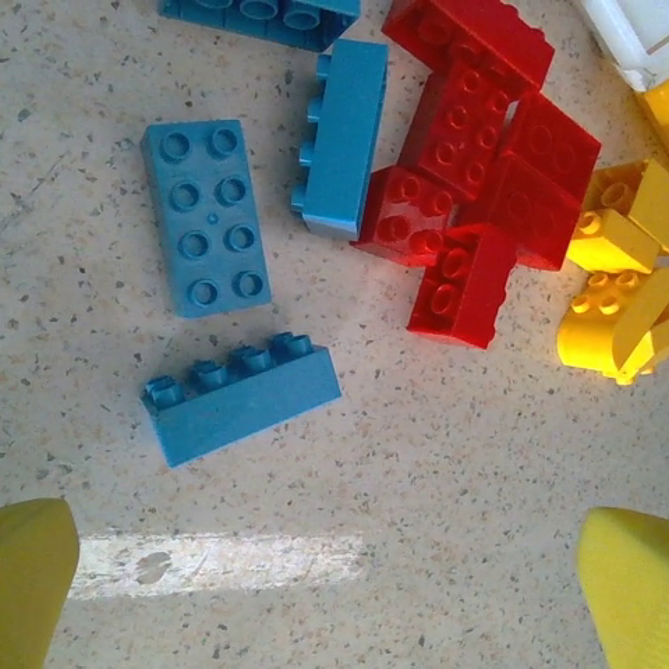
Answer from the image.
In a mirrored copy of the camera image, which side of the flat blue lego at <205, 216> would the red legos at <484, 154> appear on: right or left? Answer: Left.
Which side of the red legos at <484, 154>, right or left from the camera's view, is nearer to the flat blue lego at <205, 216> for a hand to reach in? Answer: Left.
